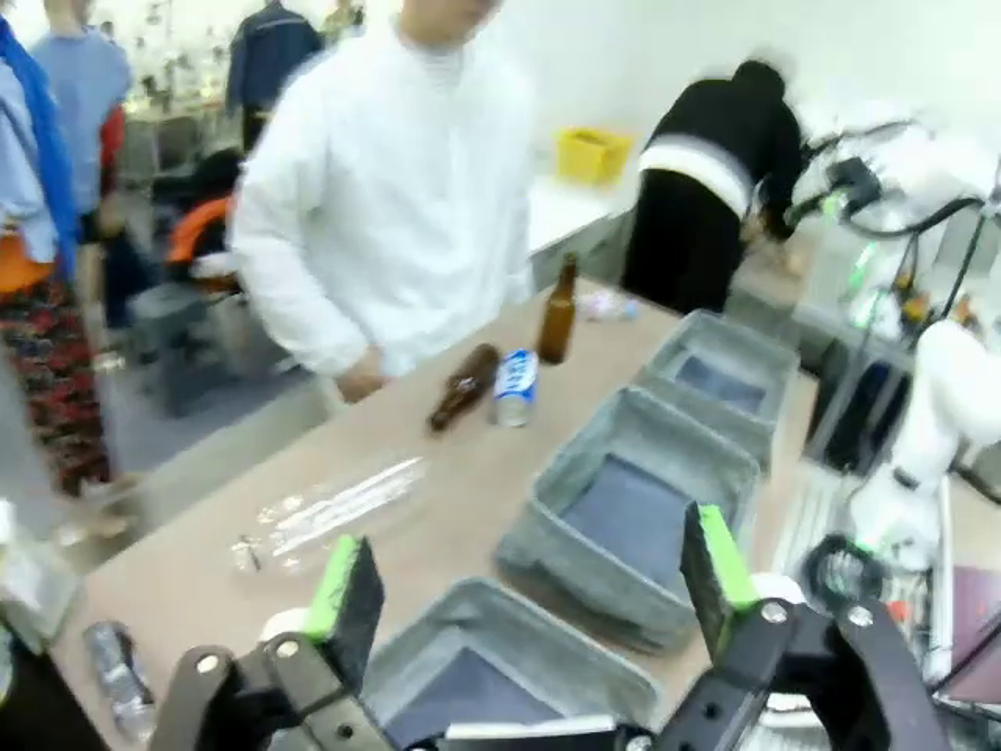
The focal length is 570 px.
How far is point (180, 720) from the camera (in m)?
0.074
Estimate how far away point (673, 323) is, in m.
1.132
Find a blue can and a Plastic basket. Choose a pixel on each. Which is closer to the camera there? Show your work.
Blue can: pixel (516, 390), depth ≈ 79.5 cm
Plastic basket: pixel (591, 155), depth ≈ 203.7 cm
Depths: 79.5 < 203.7
Closer to the camera: blue can
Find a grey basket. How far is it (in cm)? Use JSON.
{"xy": [565, 548], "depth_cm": 52.7}
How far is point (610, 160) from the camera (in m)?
2.094
